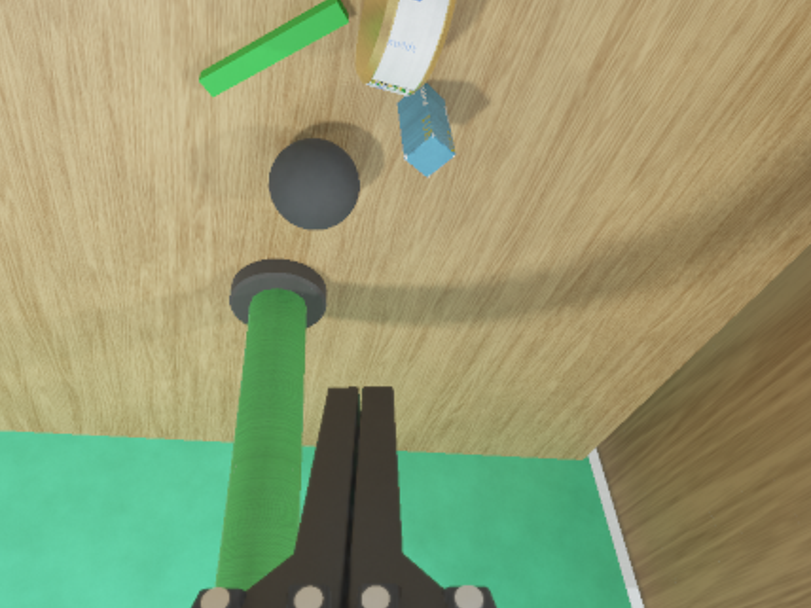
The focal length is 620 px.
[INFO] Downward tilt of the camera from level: 39°
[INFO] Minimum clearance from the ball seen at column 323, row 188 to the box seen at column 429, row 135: 1.7 inches
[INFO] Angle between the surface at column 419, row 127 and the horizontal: 90°
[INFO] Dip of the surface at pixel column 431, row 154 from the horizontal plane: 1°
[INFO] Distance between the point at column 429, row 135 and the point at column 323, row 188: 3.3 inches
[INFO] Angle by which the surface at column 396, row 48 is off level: 1°
